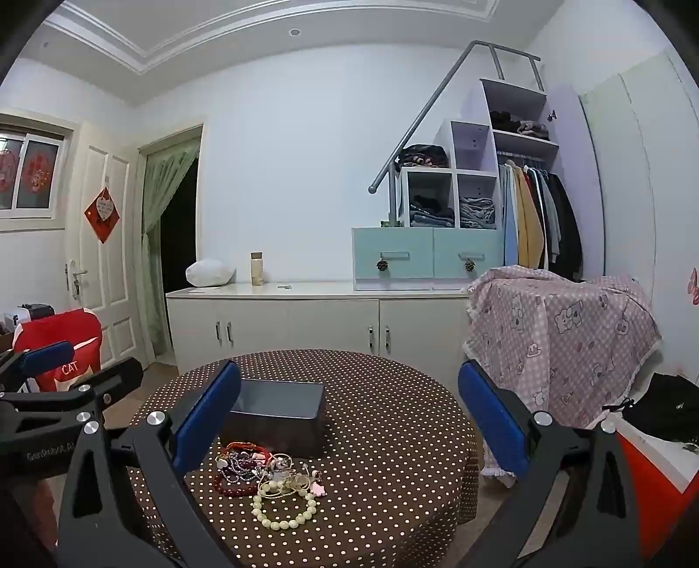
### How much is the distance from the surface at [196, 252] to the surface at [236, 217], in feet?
Going straight from the surface at [196, 252] to the surface at [236, 217] covers 1.3 feet.

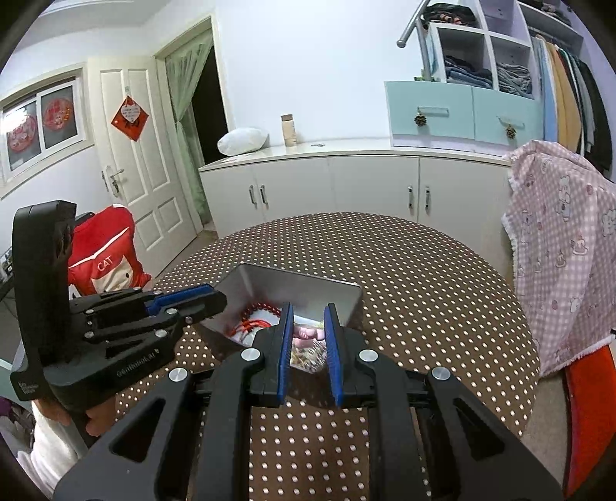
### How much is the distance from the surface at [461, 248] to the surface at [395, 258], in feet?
Going straight from the surface at [461, 248] to the surface at [395, 258] covers 0.4 feet.

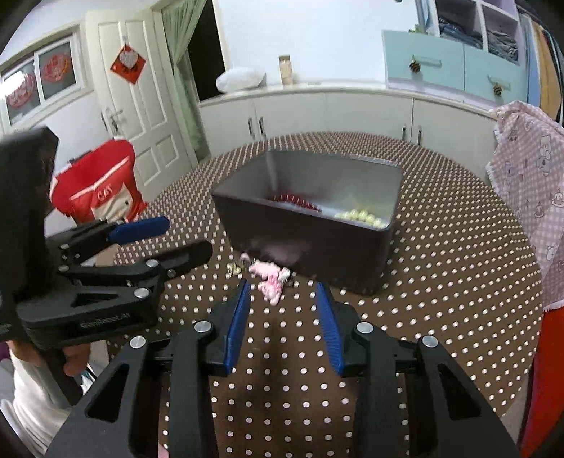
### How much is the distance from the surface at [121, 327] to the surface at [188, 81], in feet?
Going straight from the surface at [121, 327] to the surface at [188, 81] covers 8.5 feet.

